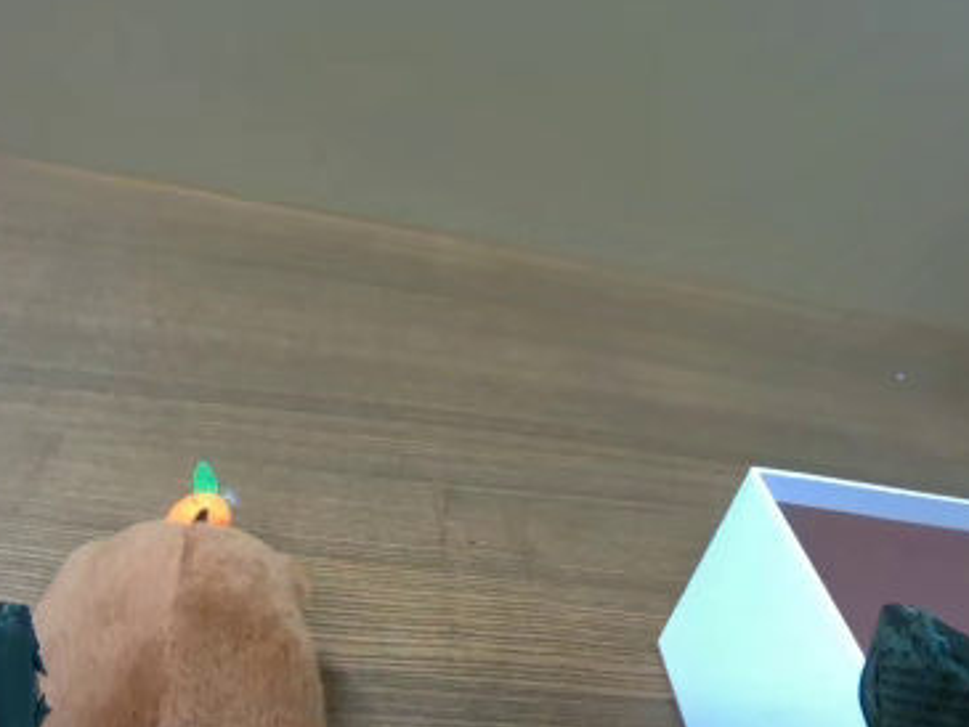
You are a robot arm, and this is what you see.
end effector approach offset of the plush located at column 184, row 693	2.5 in.
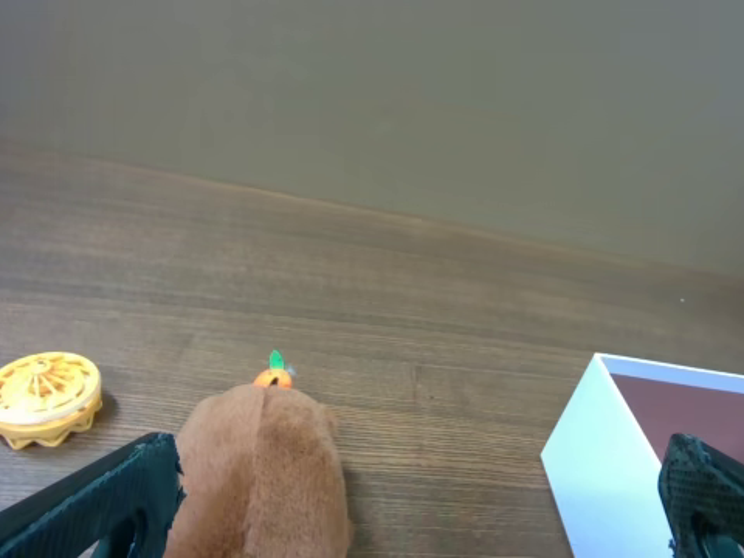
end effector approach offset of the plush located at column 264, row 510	2.2 in.
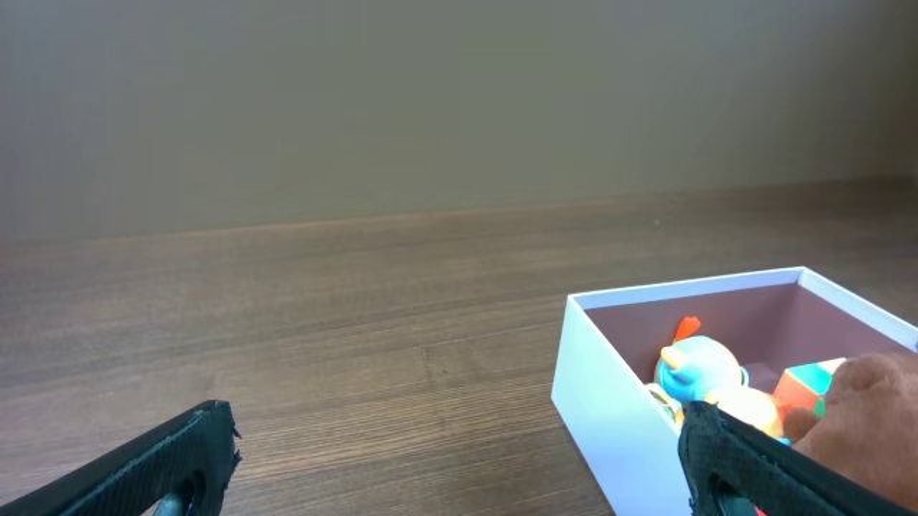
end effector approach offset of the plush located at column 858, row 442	3.3 in.
